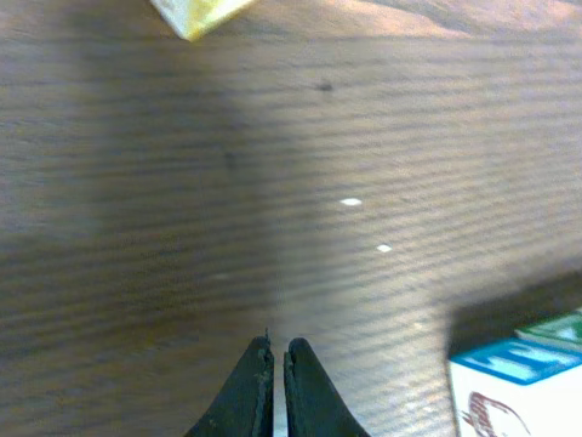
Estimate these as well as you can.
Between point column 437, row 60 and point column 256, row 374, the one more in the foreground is point column 256, row 374.
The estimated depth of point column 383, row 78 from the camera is 5.1in.
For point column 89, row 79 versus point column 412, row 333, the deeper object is point column 412, row 333.
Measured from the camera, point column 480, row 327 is 5.2in away.
